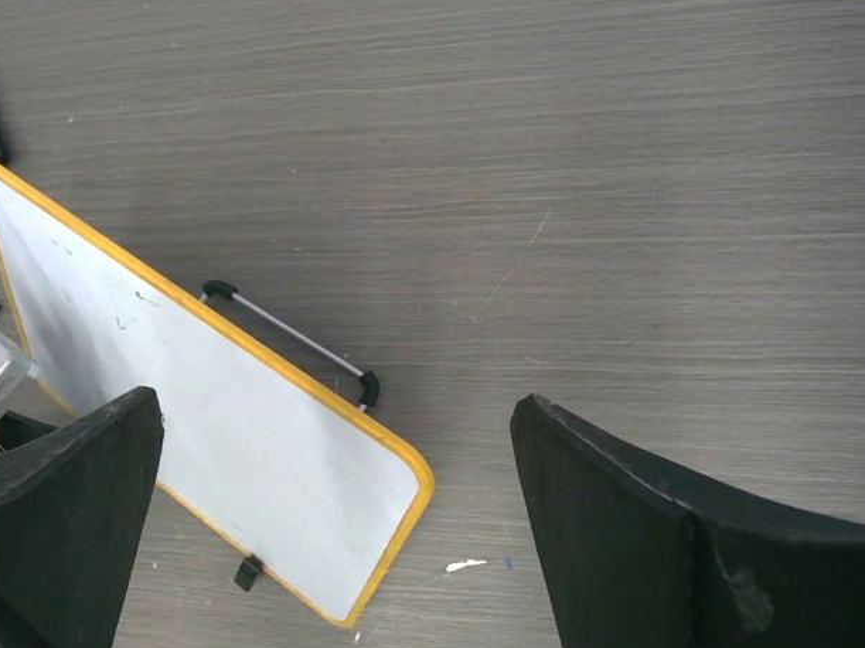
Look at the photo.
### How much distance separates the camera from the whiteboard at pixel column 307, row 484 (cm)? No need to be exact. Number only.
31

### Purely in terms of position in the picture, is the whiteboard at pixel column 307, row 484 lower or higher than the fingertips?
lower

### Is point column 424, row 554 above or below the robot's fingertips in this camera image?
below

